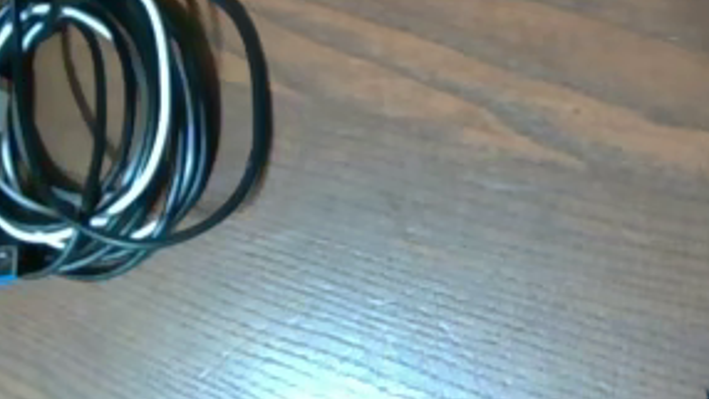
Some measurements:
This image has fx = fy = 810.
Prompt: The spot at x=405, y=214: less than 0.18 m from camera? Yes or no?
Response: no

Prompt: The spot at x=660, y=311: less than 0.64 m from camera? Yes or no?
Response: yes

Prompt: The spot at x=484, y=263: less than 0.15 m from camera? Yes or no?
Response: no

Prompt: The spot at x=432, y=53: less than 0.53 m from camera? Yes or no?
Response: yes

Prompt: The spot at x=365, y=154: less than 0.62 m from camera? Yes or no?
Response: yes

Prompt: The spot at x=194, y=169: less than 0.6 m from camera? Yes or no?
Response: yes

